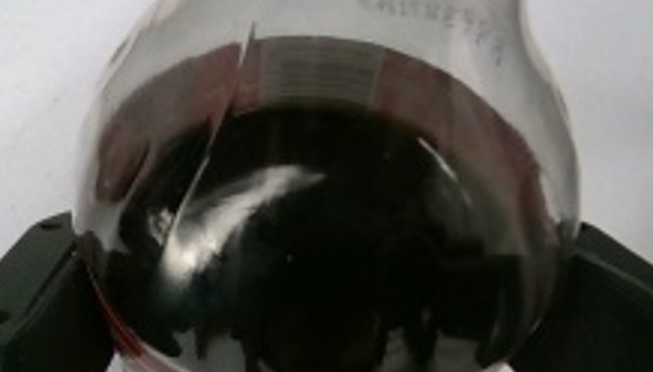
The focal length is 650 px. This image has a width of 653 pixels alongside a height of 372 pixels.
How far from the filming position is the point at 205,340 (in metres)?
0.070

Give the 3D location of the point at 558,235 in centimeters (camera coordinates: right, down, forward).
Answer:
(2.8, 0.6, 8.3)

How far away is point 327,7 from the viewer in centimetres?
6.4

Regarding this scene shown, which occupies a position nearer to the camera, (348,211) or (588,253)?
(348,211)

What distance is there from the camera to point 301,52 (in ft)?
0.215

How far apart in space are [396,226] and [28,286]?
0.149ft

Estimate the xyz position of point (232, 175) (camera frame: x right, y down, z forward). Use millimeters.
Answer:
(-10, -1, 68)

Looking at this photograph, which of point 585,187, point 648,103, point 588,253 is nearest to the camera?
point 588,253

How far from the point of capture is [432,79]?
0.068 meters

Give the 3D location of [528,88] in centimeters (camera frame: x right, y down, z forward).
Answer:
(2.2, -1.1, 7.6)

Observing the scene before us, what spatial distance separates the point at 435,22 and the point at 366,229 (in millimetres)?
21

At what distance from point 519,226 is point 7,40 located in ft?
0.874

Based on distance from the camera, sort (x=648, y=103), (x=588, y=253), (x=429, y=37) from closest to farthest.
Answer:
(x=429, y=37) → (x=588, y=253) → (x=648, y=103)

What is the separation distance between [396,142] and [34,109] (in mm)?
227

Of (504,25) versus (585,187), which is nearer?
(504,25)

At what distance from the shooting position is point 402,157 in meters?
0.069

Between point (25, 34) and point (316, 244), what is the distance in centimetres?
26.0

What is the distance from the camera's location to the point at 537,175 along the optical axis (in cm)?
7.8

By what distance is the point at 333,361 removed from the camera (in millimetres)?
70

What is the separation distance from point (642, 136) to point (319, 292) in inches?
10.02

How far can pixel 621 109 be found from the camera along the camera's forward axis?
294 millimetres

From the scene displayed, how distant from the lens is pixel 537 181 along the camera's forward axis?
78mm
